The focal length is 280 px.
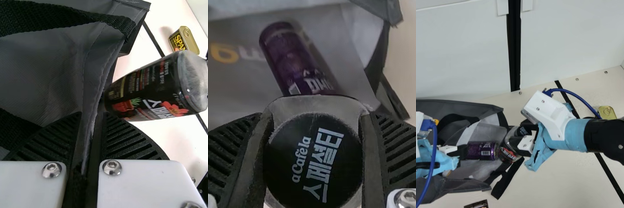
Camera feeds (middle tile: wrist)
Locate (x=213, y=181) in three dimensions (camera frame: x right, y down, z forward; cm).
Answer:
(-2.8, 2.2, 8.2)

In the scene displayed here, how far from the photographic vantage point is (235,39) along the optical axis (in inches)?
15.54

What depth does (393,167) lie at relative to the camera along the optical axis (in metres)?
0.082

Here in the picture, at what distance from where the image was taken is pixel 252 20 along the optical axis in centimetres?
40.1

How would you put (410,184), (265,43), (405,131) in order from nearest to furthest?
(410,184) < (405,131) < (265,43)

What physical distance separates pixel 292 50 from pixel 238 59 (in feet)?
0.271

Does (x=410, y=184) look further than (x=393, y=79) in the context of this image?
No

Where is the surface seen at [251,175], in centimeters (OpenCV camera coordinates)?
(-1.7, 2.1, 8.2)

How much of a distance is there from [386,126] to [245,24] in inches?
13.47

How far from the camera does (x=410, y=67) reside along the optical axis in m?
0.396

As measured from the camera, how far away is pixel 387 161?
83 millimetres

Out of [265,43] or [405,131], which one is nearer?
[405,131]

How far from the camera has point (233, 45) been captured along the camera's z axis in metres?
0.392

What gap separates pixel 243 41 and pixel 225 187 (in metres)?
0.343

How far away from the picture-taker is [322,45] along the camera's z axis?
39.8 centimetres

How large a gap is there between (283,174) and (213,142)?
0.026m

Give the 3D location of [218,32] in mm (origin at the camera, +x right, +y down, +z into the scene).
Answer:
(-130, -100, 396)

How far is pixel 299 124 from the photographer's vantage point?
99mm

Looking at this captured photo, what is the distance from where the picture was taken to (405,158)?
0.276 feet

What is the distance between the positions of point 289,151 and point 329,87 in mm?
226

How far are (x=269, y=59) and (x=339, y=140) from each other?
0.940 feet

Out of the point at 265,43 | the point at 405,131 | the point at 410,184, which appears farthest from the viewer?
the point at 265,43
